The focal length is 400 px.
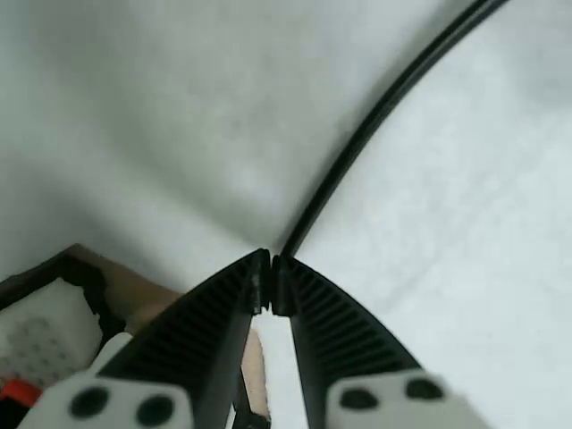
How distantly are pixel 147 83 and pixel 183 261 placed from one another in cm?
5.8

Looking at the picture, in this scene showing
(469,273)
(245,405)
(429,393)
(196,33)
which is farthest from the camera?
(245,405)

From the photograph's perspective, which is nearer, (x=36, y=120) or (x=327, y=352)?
(x=327, y=352)

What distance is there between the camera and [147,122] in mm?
111

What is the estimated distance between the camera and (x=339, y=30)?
8.9 centimetres

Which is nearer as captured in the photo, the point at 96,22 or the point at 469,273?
the point at 96,22

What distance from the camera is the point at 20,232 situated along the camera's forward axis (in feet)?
0.456

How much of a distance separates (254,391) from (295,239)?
86 mm

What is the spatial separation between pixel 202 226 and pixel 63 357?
8.0 cm

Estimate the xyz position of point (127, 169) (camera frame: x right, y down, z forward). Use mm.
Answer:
(-50, -13, 120)

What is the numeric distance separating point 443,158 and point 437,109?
0.042 feet

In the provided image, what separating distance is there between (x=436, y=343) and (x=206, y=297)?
0.273 feet

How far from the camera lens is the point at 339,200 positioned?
11.2 cm

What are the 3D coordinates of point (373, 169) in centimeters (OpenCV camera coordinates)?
(2.0, -1.2, 10.5)

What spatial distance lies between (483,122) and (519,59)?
1.5 cm

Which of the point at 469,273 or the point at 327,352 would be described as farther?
the point at 469,273

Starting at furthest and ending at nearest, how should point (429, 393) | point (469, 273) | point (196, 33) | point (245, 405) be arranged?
point (245, 405) → point (469, 273) → point (196, 33) → point (429, 393)

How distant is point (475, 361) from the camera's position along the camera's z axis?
140 mm

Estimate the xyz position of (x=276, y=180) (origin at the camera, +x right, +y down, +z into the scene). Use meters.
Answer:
(-0.005, -0.010, 0.112)

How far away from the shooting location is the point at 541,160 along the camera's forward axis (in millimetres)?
96

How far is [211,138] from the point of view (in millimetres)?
110

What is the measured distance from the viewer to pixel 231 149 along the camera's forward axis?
0.110 meters

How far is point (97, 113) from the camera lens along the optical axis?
0.366 feet
